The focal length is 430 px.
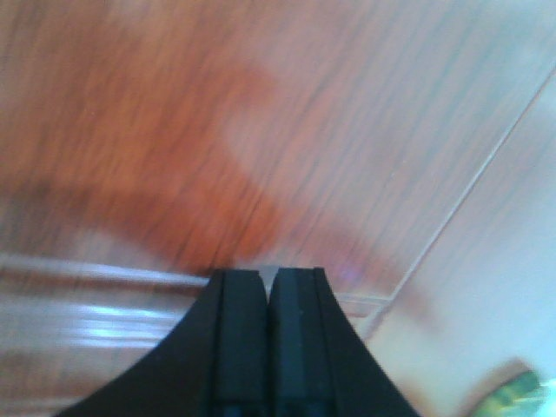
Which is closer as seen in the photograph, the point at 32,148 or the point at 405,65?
the point at 32,148

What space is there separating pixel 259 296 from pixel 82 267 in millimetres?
44

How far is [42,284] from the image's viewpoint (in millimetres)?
102

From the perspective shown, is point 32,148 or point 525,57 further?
point 525,57

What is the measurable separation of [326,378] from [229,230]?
0.055 m

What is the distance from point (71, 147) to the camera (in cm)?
9.2

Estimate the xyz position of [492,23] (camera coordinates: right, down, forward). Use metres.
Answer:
(0.060, -0.045, 0.117)

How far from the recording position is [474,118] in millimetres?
133

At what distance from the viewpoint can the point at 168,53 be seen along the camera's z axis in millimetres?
90

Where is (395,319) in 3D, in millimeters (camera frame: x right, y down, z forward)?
(49, 51, 168)

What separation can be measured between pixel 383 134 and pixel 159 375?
0.287 feet

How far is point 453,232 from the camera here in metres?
0.158

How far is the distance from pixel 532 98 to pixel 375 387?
113mm

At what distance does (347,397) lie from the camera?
0.068 meters

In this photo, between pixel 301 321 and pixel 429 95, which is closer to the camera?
pixel 301 321

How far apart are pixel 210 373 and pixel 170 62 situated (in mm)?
61

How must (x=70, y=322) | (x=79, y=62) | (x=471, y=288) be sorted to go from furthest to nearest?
(x=471, y=288) > (x=70, y=322) > (x=79, y=62)

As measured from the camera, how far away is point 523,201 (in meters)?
0.164

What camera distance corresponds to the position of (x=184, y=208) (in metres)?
0.110

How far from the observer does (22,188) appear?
9.1 centimetres

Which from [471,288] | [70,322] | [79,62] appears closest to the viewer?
[79,62]

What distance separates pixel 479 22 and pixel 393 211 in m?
0.060

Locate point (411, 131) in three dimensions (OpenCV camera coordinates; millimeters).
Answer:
(42, -17, 126)
